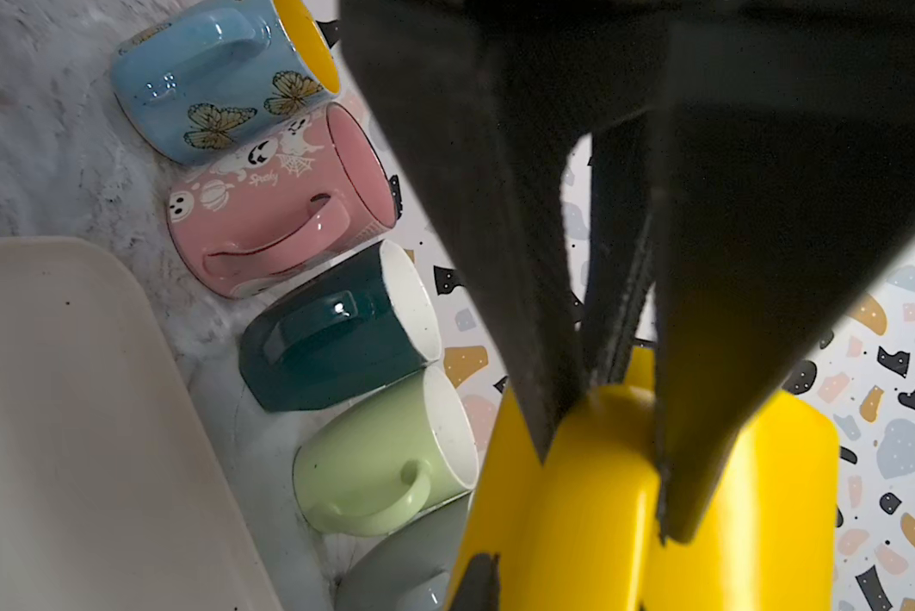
What left-right shift would put the TCP in line with the mug at (388, 461)?
A: 9.3 cm right
B: 9.3 cm left
B
Work out how far left or right the handle at (325, 227) is from the claw.
A: 11.9 cm left
B: 11.9 cm right
A
How far should the end effector advance along its axis to be level with the mug at (388, 461)?
A: 78.8 cm
B: 40.1 cm
C: 20.4 cm
D: 10.4 cm
C
